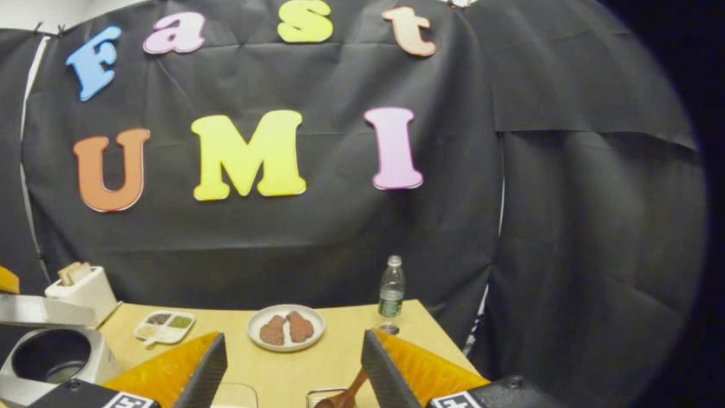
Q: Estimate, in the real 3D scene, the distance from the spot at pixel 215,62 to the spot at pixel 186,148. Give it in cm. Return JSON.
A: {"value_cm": 36.6}
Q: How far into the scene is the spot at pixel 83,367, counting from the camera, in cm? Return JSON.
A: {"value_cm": 17.9}
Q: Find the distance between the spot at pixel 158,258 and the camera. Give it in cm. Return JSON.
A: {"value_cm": 72.3}
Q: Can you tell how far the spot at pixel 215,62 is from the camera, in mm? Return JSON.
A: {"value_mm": 744}
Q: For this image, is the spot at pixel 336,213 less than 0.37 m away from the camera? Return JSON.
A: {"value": false}
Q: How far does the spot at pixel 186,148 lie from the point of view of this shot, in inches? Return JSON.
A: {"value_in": 29.4}
